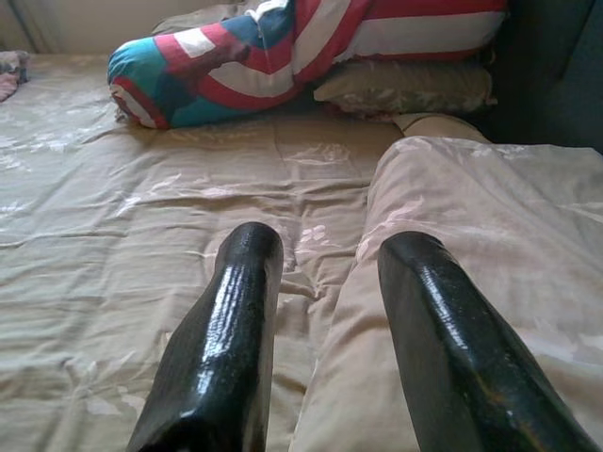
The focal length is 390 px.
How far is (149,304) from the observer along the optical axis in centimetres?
49.4

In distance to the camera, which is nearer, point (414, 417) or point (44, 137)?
point (414, 417)

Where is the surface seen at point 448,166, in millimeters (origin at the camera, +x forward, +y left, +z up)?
(563, -217, 89)

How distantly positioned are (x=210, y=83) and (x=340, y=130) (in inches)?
12.01

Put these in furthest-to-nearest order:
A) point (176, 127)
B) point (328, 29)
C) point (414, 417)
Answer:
point (176, 127) → point (328, 29) → point (414, 417)

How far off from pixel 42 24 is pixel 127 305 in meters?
1.209

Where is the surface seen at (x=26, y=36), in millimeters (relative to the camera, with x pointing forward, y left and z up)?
(1224, 895, 617)

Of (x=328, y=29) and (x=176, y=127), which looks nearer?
(x=328, y=29)

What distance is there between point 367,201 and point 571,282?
32.5cm

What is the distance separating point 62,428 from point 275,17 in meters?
0.770

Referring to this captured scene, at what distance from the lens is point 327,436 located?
0.918 feet

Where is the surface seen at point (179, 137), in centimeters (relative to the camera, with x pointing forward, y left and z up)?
(84.2, 27.4, 19.8)

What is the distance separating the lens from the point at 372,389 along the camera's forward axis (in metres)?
0.294

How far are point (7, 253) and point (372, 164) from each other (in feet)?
2.111

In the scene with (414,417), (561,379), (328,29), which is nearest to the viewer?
(414,417)

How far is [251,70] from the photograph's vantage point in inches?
31.91

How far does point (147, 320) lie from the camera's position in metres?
0.472

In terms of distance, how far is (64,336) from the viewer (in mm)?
452

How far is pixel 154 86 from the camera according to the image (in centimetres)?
79.5

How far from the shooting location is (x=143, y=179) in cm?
72.6

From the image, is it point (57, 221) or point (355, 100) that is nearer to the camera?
point (57, 221)

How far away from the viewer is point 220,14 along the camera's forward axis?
1.007 meters

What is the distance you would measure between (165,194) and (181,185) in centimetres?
3.6
